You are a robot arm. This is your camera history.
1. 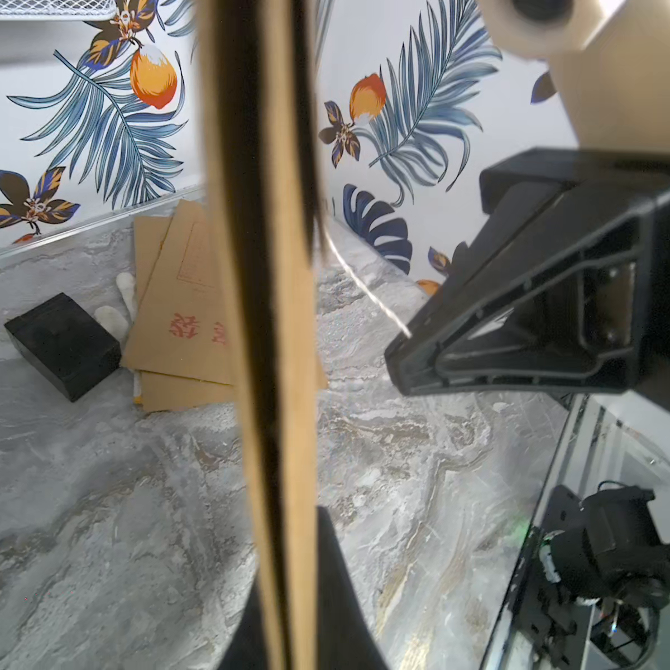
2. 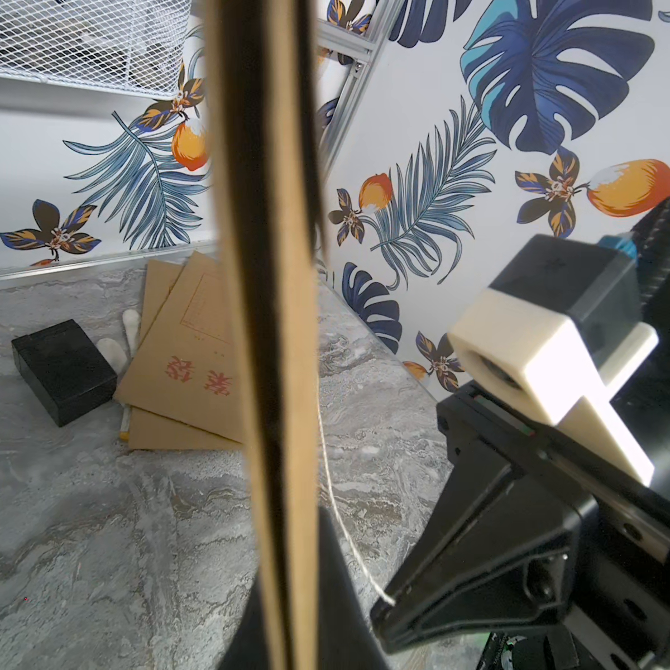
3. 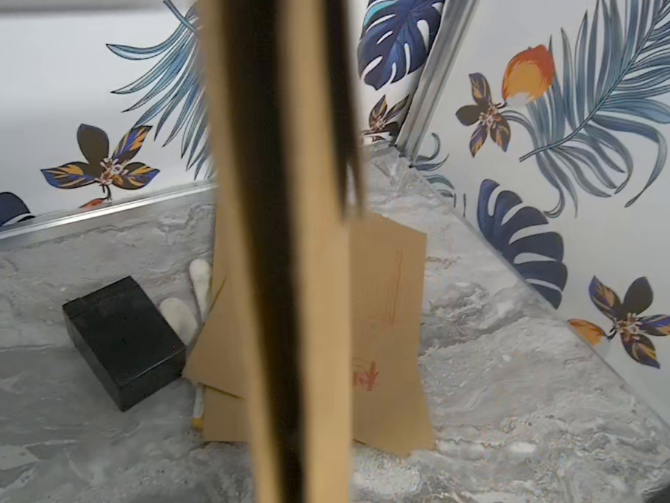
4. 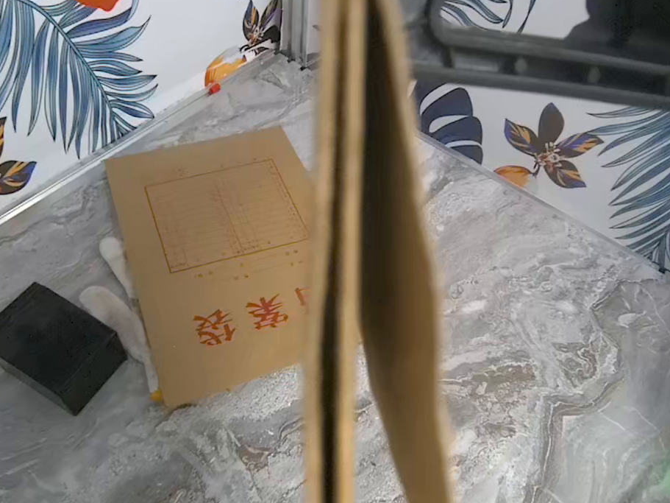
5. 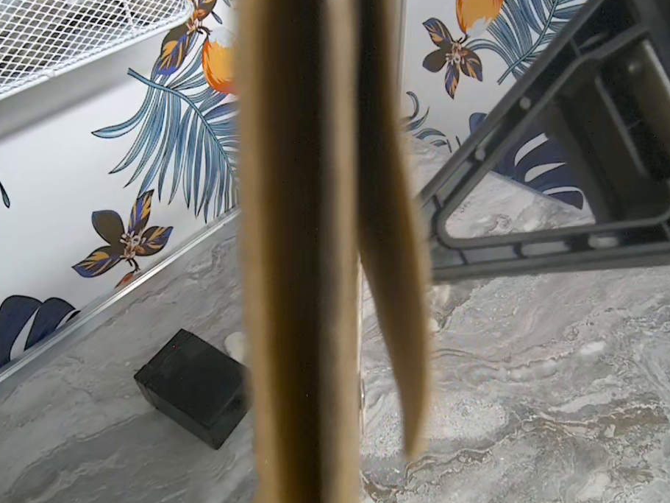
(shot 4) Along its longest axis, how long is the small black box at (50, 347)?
I'd say 10.7 cm.

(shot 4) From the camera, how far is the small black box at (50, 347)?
Its depth is about 43.0 cm.

